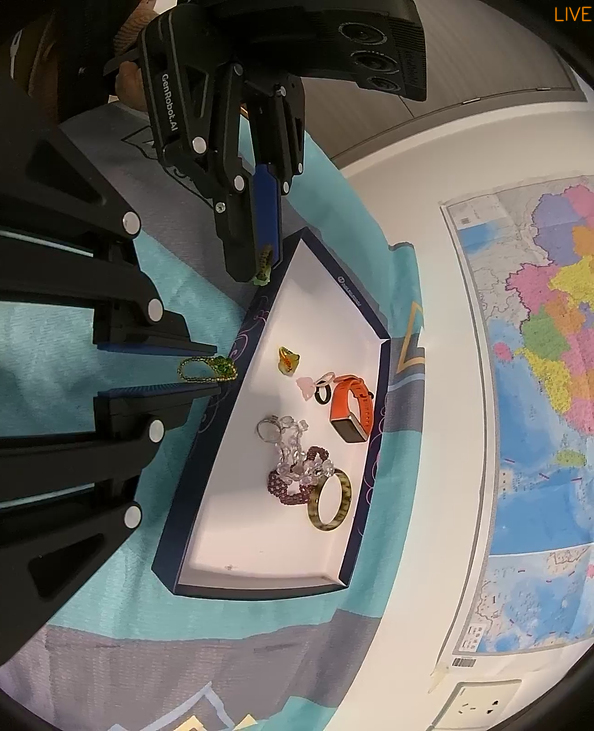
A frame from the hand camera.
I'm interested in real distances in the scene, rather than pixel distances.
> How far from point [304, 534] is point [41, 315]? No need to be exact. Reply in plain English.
roughly 10 inches
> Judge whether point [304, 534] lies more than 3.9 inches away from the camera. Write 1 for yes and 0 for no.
1
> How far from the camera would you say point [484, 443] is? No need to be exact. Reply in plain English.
Looks like 11 inches.
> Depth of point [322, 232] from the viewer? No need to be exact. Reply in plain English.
It's roughly 13 inches from the lens.
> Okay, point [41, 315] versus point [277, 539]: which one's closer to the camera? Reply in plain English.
Point [41, 315] is nearer.
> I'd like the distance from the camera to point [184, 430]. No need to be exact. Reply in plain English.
Estimated at 6 inches.
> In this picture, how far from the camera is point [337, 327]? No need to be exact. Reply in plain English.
About 12 inches.
